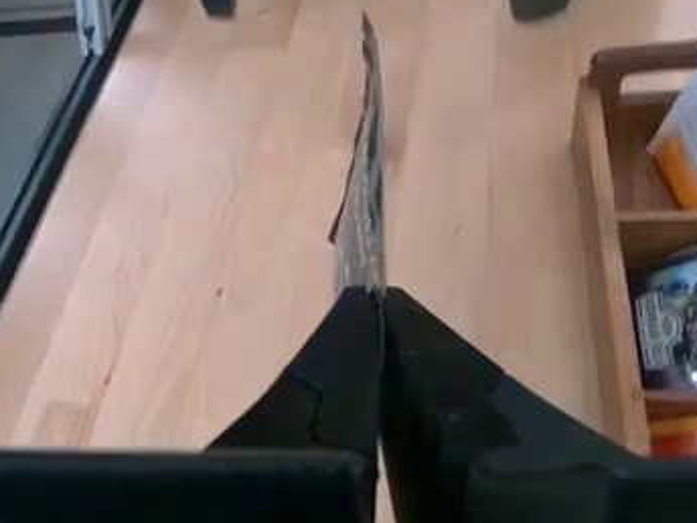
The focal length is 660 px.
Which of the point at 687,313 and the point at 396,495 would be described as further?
the point at 687,313

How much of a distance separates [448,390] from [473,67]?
1.206 ft

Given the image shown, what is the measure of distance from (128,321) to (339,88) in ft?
0.645

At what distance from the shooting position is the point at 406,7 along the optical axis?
0.449 metres

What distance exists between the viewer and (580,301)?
0.324 m

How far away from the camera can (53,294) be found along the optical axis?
1.265 feet

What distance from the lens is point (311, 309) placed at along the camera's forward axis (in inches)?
13.73

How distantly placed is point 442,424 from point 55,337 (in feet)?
1.148

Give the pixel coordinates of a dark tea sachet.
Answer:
(361, 167)

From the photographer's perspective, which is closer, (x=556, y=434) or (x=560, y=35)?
(x=556, y=434)

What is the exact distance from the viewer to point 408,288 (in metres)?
0.345

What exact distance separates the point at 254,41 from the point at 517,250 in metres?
0.248

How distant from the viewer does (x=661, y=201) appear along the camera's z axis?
0.333 m

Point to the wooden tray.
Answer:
[610, 167]

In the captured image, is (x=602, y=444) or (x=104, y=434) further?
(x=104, y=434)

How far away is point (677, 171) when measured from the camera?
0.323 metres

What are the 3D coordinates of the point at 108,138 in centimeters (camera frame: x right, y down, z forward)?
(-16.7, -8.5, 44.4)

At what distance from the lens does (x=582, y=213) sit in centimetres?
34.0

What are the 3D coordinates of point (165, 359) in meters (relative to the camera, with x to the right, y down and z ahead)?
(-0.099, 0.052, 0.350)
